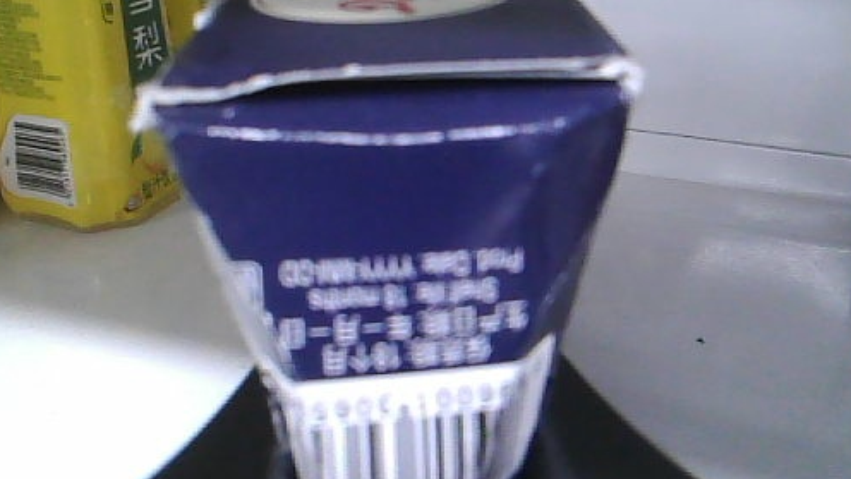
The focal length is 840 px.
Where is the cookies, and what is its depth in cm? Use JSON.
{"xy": [386, 157], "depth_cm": 6.8}
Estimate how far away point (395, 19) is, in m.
0.086
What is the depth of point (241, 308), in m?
0.076
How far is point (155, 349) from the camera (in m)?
0.240
